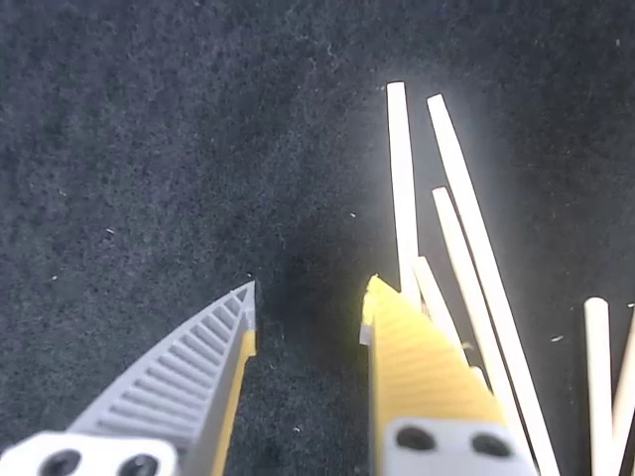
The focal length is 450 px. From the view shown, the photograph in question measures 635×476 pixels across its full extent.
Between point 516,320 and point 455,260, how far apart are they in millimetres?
28

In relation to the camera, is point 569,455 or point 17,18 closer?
point 17,18

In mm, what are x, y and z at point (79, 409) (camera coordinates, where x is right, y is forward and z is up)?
(-69, 138, -54)

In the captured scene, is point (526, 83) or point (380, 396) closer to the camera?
point (380, 396)

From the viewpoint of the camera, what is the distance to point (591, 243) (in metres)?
0.135

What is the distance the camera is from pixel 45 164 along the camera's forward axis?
0.127 metres

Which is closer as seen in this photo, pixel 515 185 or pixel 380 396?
pixel 380 396

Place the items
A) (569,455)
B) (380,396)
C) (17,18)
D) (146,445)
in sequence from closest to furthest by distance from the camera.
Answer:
(146,445) < (380,396) < (17,18) < (569,455)

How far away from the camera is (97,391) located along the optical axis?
0.452 ft

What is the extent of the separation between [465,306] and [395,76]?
70 millimetres

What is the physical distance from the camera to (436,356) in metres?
0.101

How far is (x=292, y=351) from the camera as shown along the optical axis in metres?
0.137

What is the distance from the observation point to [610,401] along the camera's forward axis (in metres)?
0.143

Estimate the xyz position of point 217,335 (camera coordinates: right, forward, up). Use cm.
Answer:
(-2.0, 10.2, -2.3)

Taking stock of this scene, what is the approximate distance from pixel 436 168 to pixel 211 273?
0.072 meters

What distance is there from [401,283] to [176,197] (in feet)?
0.231

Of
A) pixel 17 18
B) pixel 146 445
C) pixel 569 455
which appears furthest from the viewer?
pixel 569 455

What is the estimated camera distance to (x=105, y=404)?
82 millimetres

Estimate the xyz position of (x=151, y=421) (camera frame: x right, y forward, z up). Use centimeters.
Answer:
(-2.7, 7.8, -3.3)

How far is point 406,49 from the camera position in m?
0.125

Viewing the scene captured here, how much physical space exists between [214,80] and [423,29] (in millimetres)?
59

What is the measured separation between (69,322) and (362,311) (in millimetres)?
87

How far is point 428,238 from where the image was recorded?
5.22 inches
